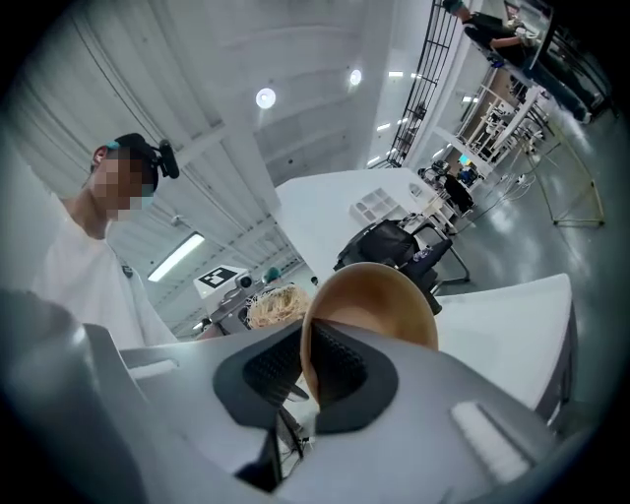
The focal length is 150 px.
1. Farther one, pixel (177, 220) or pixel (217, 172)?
The more distant is pixel (217, 172).
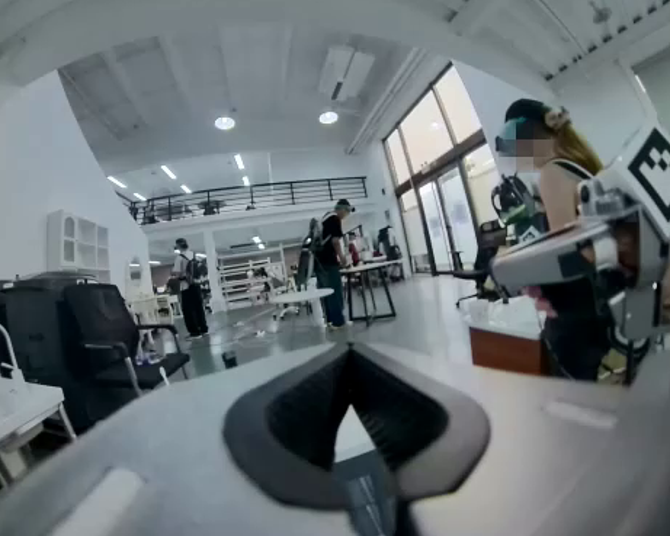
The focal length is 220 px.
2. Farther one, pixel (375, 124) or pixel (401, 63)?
The more distant is pixel (375, 124).
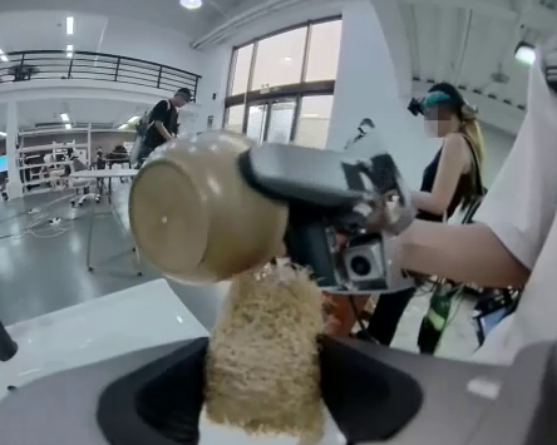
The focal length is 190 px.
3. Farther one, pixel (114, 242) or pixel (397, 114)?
The more distant is pixel (397, 114).
